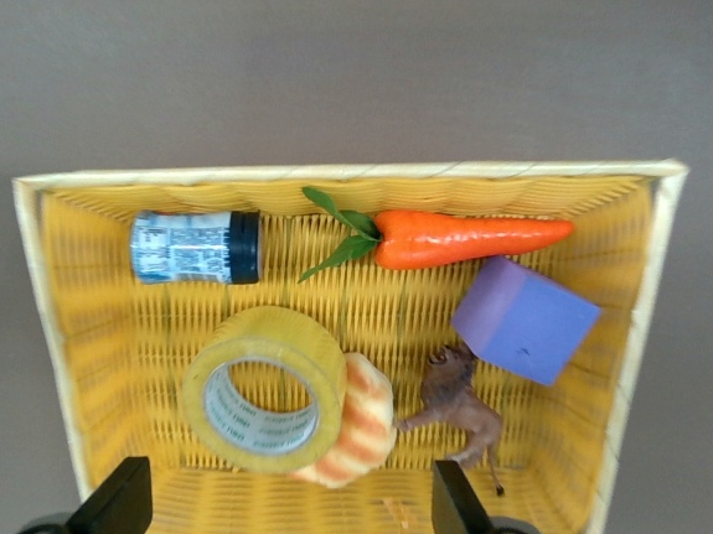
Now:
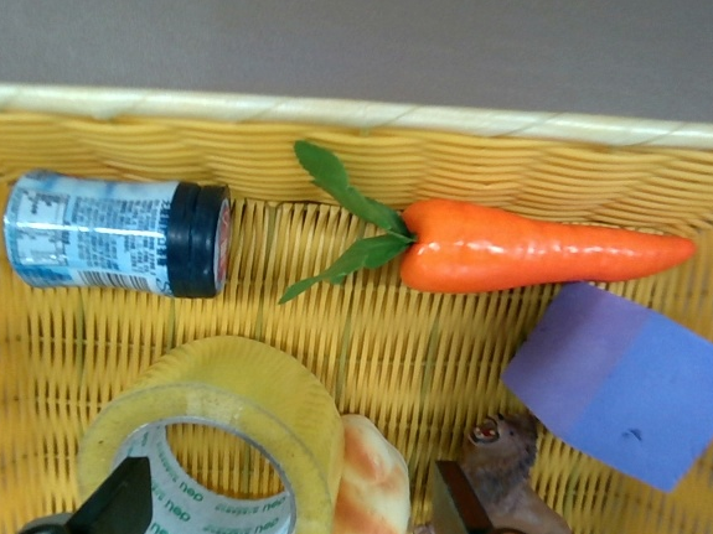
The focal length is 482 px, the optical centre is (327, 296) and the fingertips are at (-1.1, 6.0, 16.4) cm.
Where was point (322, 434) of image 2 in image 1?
[332, 364]
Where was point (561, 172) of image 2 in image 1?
[471, 191]
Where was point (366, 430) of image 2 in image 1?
[361, 361]
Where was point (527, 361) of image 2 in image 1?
[464, 309]
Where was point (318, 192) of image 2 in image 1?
[318, 208]
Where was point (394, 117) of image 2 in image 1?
[362, 172]
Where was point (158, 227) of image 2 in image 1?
[222, 244]
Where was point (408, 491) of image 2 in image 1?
[392, 400]
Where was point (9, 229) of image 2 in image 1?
[134, 252]
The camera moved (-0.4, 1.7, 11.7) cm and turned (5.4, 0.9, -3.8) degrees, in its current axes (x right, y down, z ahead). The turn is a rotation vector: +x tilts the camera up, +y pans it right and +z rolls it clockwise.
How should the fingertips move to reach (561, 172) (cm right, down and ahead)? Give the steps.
In image 1: (471, 191)
Lens distortion: small
Without the rotation = (471, 191) rotated by (-5.4, -0.9, 3.8) degrees = (466, 247)
Disparity in x = 466 - 561 = -95 px
Pixels from centre = 466 - 327 = 139 px
Depth = (focal length × move right - pixels from centre × move ahead) / disparity = (482 × (-0.4) - 139 × 11.7) / (-95) = (-192.8 - 1626.3) / (-95) = -1819.1 / (-95) = 19.1 cm
Right of the camera = (x - centre x) × depth / focal length = (561 - 327) × 19.1 / 482 = 9.3 cm
Down from the camera = (y - centre y) × depth / focal length = (172 - 296) × 19.1 / 482 = -4.9 cm
Offset = (right, down, depth) - fingertips = (9.3, -4.9, 19.1) - (-1.1, 6.0, 16.4) = (10.4, -10.9, 2.7) cm
If I closed now, would that point be between the fingertips? no
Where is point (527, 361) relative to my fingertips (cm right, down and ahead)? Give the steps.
In image 1: (464, 309)
Lens distortion: small
Without the rotation = (464, 309) rotated by (-5.4, -0.9, 3.8) degrees = (454, 363)
Disparity in x = 454 - 527 = -73 px
Pixels from centre = 454 - 327 = 127 px
Depth = (focal length × move right - pixels from centre × move ahead) / disparity = (482 × (-0.4) - 127 × 11.7) / (-73) = (-192.8 - 1485.9) / (-73) = -1678.7 / (-73) = 23.0 cm
Right of the camera = (x - centre x) × depth / focal length = (527 - 327) × 23.0 / 482 = 9.5 cm
Down from the camera = (y - centre y) × depth / focal length = (361 - 296) × 23.0 / 482 = 3.1 cm
Offset = (right, down, depth) - fingertips = (9.5, 3.1, 23.0) - (-1.1, 6.0, 16.4) = (10.6, -2.9, 6.6) cm
If I closed now, would that point be between the fingertips? no
